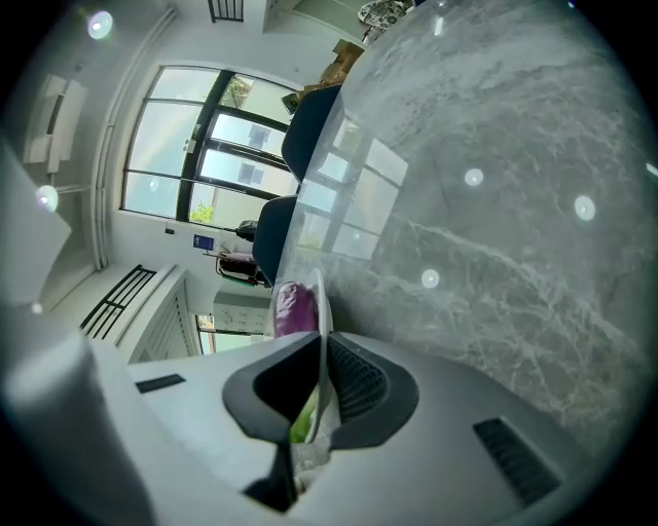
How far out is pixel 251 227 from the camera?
2.657 meters

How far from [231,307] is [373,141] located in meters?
4.075

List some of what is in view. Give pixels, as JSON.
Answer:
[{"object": "purple eggplant", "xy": [295, 307]}]

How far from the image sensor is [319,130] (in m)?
0.444

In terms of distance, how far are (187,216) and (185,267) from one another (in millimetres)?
1176

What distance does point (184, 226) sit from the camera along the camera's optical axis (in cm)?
254.2

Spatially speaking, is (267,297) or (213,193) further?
(267,297)

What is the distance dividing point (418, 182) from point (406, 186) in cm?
1.2

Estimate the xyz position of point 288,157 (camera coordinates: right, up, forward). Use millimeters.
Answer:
(-147, 376, 510)

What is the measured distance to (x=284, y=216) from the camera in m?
0.551

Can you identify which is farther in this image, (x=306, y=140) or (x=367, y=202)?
(x=306, y=140)

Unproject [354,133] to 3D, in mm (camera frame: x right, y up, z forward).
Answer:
(43, 208, 215)

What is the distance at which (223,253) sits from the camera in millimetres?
2783

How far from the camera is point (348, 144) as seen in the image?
8.99 inches

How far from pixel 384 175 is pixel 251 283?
318.1 cm

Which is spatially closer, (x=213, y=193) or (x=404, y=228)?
(x=404, y=228)

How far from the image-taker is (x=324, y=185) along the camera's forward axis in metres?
0.288

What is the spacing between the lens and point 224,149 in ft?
8.106
